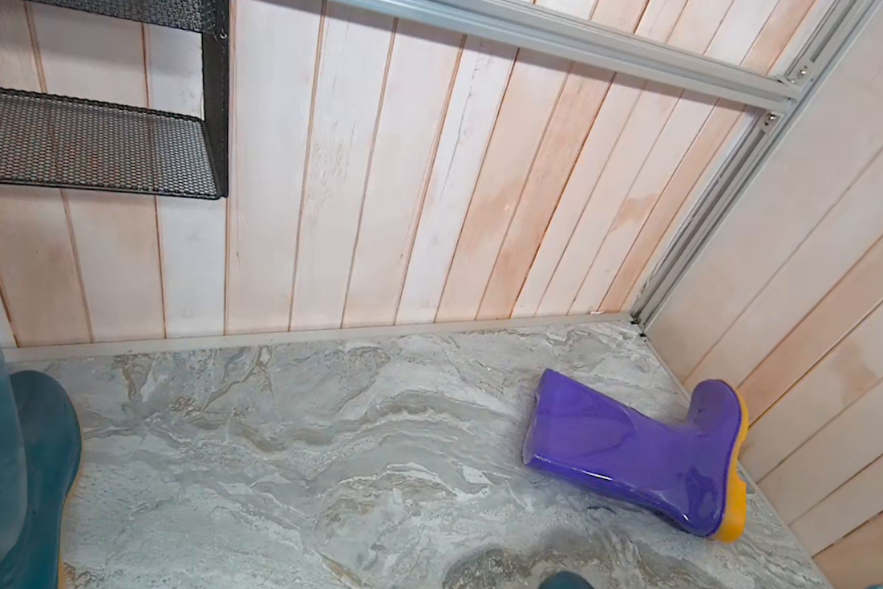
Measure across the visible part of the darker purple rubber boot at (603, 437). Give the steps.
Actual size ~ 26.0 cm
Opposite edges: (532, 424), (735, 463)
Size in the image = sqrt((735 - 532)**2 + (463 - 424)**2) = 207 px
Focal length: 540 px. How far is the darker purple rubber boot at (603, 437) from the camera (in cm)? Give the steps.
Distance = focal length * actual size / size in the image = 540 * 26.0 / 207 = 67.8 cm
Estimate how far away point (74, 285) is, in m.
0.523
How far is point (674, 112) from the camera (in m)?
0.703
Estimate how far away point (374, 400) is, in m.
0.633
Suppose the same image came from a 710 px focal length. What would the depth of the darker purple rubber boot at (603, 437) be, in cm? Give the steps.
Distance = focal length * actual size / size in the image = 710 * 26.0 / 207 = 89.2 cm
